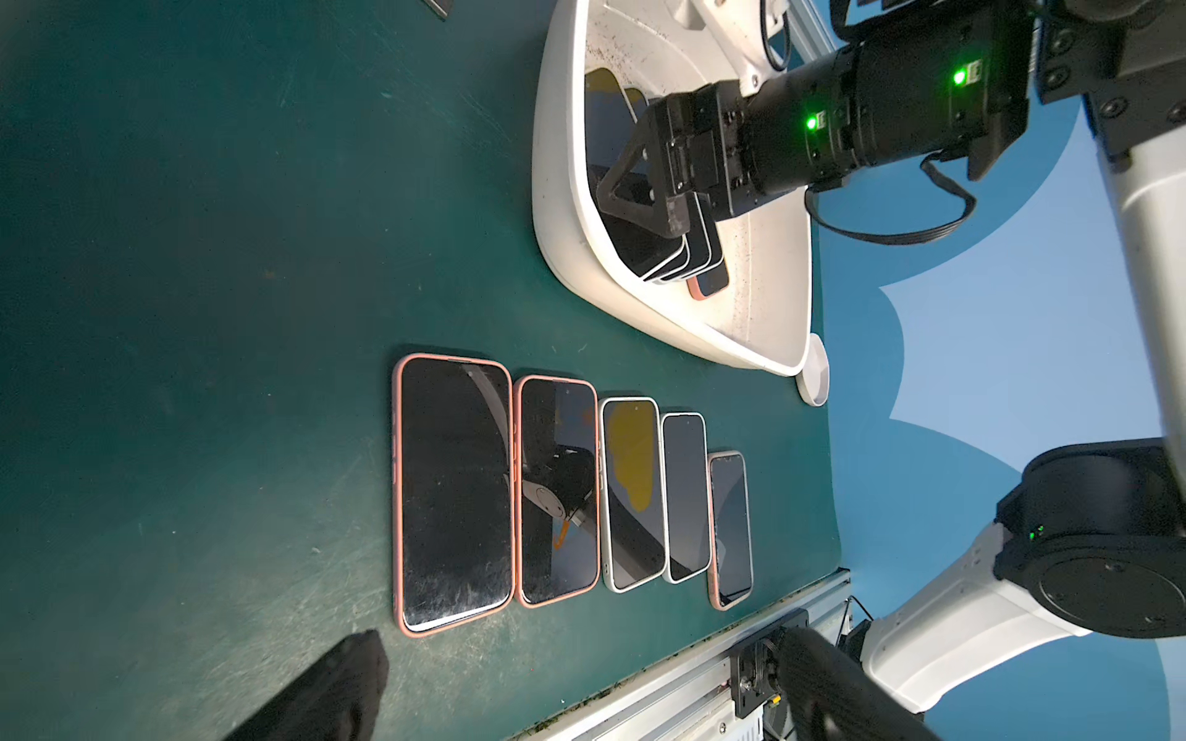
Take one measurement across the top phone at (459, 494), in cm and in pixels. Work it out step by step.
Physical size ~ 7.0 cm
Opposite edges: (394, 495), (511, 494)
Size in pixels = sqrt((511 - 394)**2 + (495 - 494)**2) = 117 px
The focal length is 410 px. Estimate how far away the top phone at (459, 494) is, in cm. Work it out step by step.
Distance = focal length * physical size / size in pixels = 410 * 7.0 / 117 = 24.5 cm
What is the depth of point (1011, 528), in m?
0.295
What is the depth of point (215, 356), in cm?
18.4
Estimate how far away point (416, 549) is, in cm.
22.7
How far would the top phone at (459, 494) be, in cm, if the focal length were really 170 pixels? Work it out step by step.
Distance = focal length * physical size / size in pixels = 170 * 7.0 / 117 = 10.2 cm
